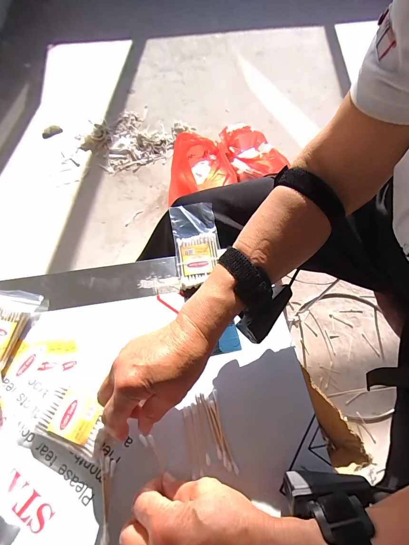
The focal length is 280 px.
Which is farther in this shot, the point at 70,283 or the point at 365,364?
the point at 365,364

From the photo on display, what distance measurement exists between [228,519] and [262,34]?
2177mm

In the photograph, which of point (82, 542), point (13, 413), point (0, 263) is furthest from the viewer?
point (0, 263)

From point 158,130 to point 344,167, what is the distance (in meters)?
1.135

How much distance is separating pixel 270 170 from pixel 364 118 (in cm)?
58.0

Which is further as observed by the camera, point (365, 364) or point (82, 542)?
point (365, 364)

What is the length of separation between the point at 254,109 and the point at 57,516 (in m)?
1.446

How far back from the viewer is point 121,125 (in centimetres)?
123.5

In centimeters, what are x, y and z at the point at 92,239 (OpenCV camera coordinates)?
(-38.6, -11.2, 96.3)

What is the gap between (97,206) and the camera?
1.044 m

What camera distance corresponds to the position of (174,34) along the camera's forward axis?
168.5 cm

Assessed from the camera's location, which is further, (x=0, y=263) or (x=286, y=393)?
(x=0, y=263)

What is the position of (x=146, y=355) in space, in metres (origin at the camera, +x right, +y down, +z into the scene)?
(-0.052, 0.075, 0.251)

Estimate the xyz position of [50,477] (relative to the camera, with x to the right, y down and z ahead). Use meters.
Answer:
(-0.154, 0.204, 0.279)

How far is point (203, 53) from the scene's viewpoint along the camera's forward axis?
4.932ft

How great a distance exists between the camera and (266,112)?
4.153 ft

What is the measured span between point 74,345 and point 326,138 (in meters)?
0.350

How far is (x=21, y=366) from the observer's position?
1.072ft

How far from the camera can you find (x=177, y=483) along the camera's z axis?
0.854ft

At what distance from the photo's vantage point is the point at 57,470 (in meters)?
0.282

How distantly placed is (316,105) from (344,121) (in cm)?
133.5

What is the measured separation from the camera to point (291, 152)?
1248 mm

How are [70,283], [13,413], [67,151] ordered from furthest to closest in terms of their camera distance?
[67,151], [70,283], [13,413]
